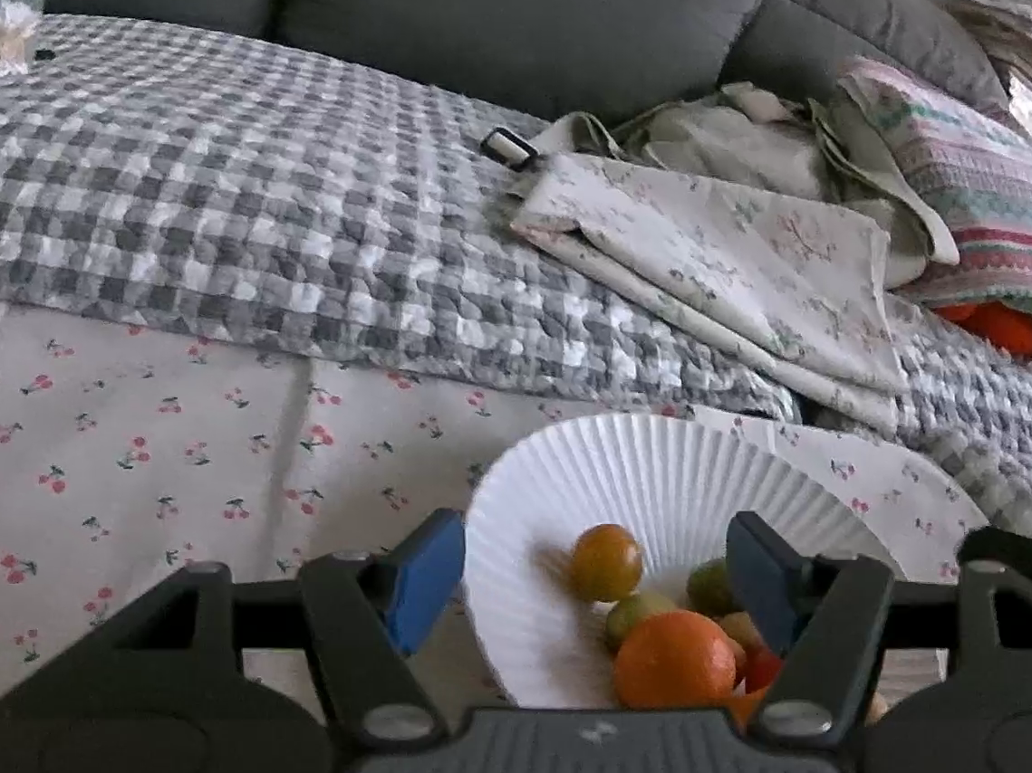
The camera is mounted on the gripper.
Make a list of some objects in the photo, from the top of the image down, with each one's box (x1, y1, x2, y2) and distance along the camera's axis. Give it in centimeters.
beige bag: [530, 83, 959, 289], 69.6 cm
floral folded cloth: [511, 153, 907, 437], 53.6 cm
white paper plate: [463, 415, 901, 708], 32.9 cm
orange fruit: [568, 524, 642, 602], 26.3 cm
green fruit: [688, 558, 740, 617], 28.1 cm
green fruit: [605, 591, 679, 653], 25.3 cm
orange fruit: [613, 610, 737, 709], 21.1 cm

